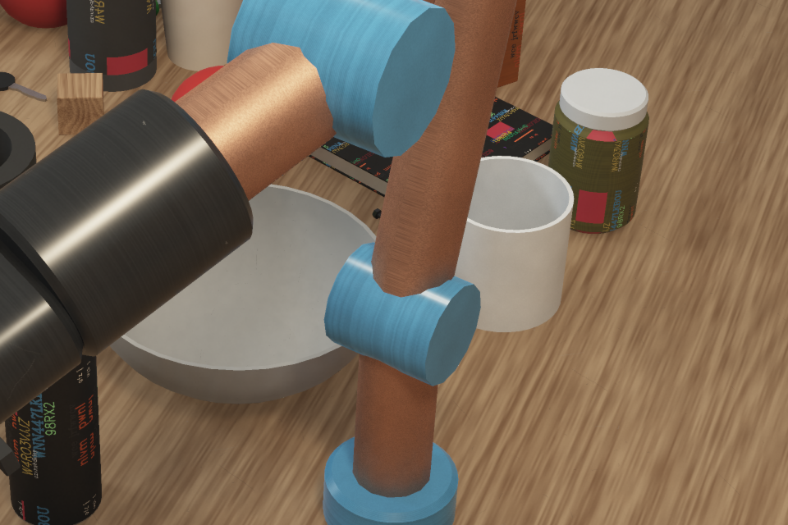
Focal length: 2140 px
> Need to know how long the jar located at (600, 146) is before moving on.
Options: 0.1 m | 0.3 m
0.1 m
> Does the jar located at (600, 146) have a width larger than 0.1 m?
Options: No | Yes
No
